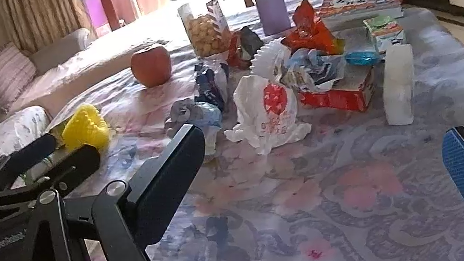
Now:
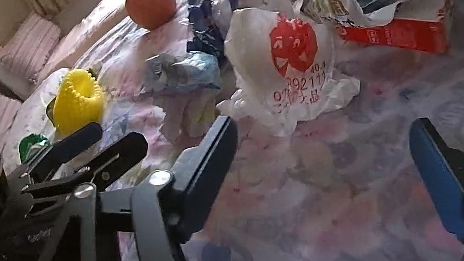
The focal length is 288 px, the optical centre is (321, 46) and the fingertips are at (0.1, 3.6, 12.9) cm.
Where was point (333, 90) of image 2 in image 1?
[295, 130]
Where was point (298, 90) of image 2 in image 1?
[274, 125]
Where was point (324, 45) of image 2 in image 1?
[291, 101]
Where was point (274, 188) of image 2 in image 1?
[256, 183]
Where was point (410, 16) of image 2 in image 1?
[343, 88]
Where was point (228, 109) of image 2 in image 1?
[232, 135]
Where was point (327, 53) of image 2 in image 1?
[293, 106]
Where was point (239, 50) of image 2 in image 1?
[244, 99]
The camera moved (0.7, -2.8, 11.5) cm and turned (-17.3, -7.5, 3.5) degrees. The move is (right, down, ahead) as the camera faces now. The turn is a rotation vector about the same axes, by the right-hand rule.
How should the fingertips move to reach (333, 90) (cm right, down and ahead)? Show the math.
Same point in image 1: (295, 130)
Lens distortion: too large to triangulate
Depth by eye ≈ 16.1 cm
Right of the camera = (x − centre x) × depth ÷ focal length = (333 − 321) × 16.1 ÷ 288 = 0.7 cm
Down from the camera = (y − centre y) × depth ÷ focal length = (90 − 46) × 16.1 ÷ 288 = 2.5 cm
Offset = (right, down, depth) − fingertips = (0.7, 2.5, 16.1) − (0.1, 3.6, 12.9) = (0.6, -1.1, 3.2) cm
Between the fingers? no
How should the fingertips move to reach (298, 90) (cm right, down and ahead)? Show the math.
Same point in image 1: (274, 125)
Lens distortion: too large to triangulate
Depth by eye ≈ 15.2 cm
Right of the camera = (x − centre x) × depth ÷ focal length = (298 − 321) × 15.2 ÷ 288 = -1.2 cm
Down from the camera = (y − centre y) × depth ÷ focal length = (90 − 46) × 15.2 ÷ 288 = 2.3 cm
Offset = (right, down, depth) − fingertips = (-1.2, 2.3, 15.2) − (0.1, 3.6, 12.9) = (-1.3, -1.3, 2.3) cm
Between the fingers? no
